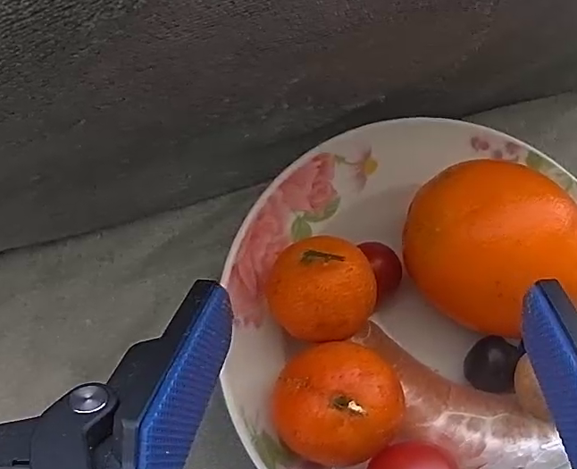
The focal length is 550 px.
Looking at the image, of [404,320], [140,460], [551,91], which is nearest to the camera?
[140,460]

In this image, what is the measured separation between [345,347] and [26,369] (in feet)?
0.409

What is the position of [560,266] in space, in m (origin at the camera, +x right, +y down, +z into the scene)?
(0.093, 0.014, 0.174)

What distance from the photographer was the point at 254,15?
142 mm

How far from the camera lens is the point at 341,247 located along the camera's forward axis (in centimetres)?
18.1

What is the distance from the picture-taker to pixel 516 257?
0.173 metres

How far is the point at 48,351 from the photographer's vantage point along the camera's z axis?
199mm

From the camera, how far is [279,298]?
0.587ft

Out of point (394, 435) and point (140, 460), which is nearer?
point (140, 460)

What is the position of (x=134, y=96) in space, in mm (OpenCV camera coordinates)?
(-46, -38, 153)

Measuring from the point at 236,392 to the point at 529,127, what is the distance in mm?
201

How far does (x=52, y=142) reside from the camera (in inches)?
5.99

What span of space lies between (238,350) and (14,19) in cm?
12.4

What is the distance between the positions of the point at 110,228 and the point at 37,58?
11.3 centimetres

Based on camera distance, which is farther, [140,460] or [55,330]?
[55,330]

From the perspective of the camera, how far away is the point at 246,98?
7.27 inches

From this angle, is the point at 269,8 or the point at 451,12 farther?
the point at 451,12

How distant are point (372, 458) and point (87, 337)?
0.372 ft

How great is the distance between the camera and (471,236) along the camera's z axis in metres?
0.178

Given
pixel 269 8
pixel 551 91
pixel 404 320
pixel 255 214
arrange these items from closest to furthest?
pixel 269 8 < pixel 255 214 < pixel 404 320 < pixel 551 91

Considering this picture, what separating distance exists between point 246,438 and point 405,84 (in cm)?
14.6

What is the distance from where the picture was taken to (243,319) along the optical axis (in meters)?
0.188

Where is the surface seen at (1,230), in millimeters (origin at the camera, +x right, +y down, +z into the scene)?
(-110, 3, 190)
